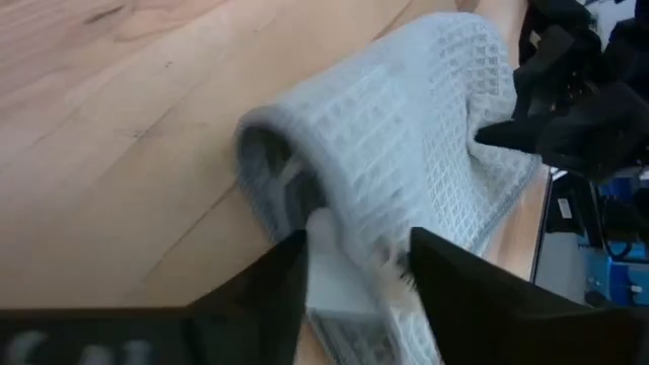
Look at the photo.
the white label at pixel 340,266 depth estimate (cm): 11.8
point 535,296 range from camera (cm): 6.1
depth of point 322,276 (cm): 12.0
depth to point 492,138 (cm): 19.2
